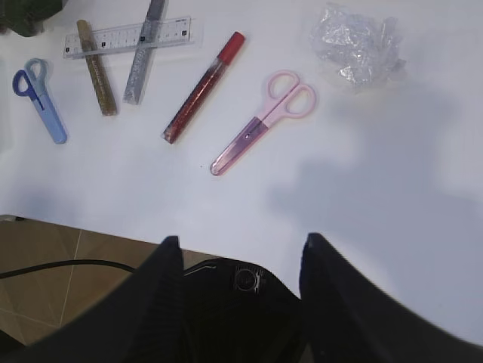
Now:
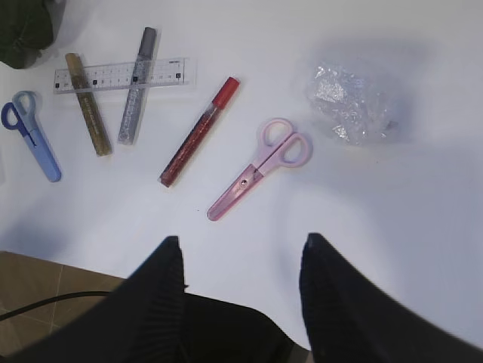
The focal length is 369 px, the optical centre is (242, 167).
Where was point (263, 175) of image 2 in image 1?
[267, 127]
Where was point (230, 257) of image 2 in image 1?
[233, 211]
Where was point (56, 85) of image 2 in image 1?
[67, 50]
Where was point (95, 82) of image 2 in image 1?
[103, 44]
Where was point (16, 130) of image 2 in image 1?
[27, 96]
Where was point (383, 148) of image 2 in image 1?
[391, 94]
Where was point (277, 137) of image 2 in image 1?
[282, 89]
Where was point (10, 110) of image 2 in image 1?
[21, 77]
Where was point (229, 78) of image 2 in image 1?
[235, 32]
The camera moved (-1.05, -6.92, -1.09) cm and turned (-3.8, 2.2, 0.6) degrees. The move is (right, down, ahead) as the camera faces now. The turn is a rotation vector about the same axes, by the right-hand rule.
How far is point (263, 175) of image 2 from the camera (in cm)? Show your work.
Match in image 1: (267, 127)
Lens distortion: small
Corrected for the turn = (267, 127) rotated by (3.8, -2.2, -0.6) degrees = (252, 102)
Parallax in y = 102 - 175 = -73 px
Pixels from centre = 102 - 167 = -65 px
Depth = (focal length * move down - pixels from centre * move ahead) / parallax = (369 * (-6.92) - (-65) * (-1.09)) / (-73) = (-2553.48 - 70.85) / (-73) = -2624.33 / (-73) = 35.9 cm
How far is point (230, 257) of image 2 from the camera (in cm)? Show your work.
Match in image 1: (233, 211)
Lens distortion: small
Corrected for the turn = (233, 211) rotated by (3.8, -2.2, -0.6) degrees = (219, 187)
Parallax in y = 187 - 257 = -70 px
Pixels from centre = 187 - 167 = 20 px
Depth = (focal length * move down - pixels from centre * move ahead) / parallax = (369 * (-6.92) - 20 * (-1.09)) / (-70) = (-2553.48 - (-21.8)) / (-70) = -2531.68 / (-70) = 36.2 cm
